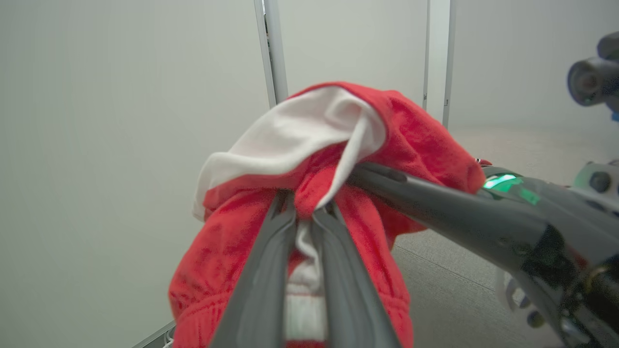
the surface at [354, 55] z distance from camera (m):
0.946
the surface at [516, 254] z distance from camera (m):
0.080
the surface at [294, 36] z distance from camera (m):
0.738
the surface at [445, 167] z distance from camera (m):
0.103
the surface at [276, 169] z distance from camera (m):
0.088
